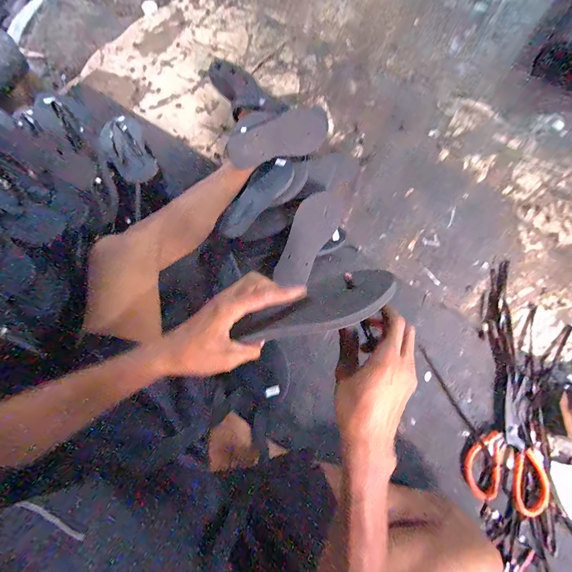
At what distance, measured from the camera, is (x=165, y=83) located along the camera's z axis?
0.790 meters

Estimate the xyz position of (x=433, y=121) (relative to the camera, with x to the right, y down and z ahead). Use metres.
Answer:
(0.371, -0.414, 0.734)

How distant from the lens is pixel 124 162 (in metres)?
0.604

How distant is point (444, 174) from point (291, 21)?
642 mm

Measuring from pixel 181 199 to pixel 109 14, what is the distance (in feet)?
2.715

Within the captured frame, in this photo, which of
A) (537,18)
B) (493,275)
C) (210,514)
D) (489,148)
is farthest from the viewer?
(537,18)

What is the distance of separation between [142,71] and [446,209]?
34.58 inches

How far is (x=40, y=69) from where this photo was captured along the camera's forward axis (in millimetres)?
826

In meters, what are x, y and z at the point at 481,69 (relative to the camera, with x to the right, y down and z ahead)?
(0.543, -0.601, 0.809)

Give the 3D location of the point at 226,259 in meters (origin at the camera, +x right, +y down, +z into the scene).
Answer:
(-0.119, -0.053, 0.587)

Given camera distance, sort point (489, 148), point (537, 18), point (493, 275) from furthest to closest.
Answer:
1. point (537, 18)
2. point (489, 148)
3. point (493, 275)

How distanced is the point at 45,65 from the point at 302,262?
38.16 inches

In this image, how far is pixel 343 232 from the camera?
644mm

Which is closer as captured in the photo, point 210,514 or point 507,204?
point 210,514

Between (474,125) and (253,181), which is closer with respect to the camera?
(253,181)

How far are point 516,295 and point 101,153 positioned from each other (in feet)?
2.935

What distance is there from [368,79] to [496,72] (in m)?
0.358

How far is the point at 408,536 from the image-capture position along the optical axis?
0.402 m

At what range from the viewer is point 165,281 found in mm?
538

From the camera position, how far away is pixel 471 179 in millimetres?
687

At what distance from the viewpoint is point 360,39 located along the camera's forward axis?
32.94 inches

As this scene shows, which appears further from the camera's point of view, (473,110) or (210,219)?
(473,110)

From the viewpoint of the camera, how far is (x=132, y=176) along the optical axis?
2.009 feet
